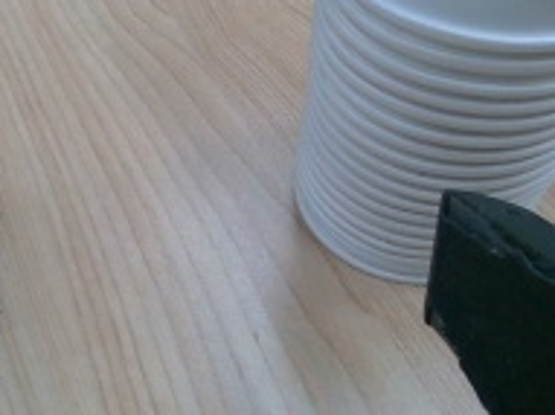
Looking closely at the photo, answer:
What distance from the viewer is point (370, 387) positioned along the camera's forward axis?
18.4 centimetres

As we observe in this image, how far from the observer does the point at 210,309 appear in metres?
0.19

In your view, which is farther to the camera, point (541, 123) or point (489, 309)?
point (541, 123)

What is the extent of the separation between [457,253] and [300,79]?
16.6 centimetres

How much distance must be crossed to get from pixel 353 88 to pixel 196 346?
87 millimetres

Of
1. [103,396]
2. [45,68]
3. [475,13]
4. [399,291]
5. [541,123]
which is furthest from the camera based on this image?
[45,68]

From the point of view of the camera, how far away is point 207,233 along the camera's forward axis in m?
0.21

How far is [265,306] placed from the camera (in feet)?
0.64

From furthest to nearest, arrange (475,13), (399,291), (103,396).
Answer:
(399,291), (103,396), (475,13)

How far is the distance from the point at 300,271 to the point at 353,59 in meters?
0.08

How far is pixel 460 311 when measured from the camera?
0.10m

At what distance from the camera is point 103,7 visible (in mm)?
274

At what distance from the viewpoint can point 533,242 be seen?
8.7 centimetres

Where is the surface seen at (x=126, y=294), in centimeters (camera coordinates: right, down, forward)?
(-4.8, 2.8, 19.5)

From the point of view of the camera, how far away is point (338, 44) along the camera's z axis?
0.496 feet

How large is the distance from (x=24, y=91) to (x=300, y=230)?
0.13 meters

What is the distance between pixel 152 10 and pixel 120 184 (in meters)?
0.10

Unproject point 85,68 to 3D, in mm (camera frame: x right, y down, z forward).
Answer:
(-79, -58, 252)

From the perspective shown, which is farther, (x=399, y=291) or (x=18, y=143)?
(x=18, y=143)

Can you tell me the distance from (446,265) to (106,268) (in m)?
0.13

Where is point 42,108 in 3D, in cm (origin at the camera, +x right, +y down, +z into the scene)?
(-9.3, -3.9, 23.8)

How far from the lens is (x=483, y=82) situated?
0.14m

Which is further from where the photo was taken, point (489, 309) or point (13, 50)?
point (13, 50)
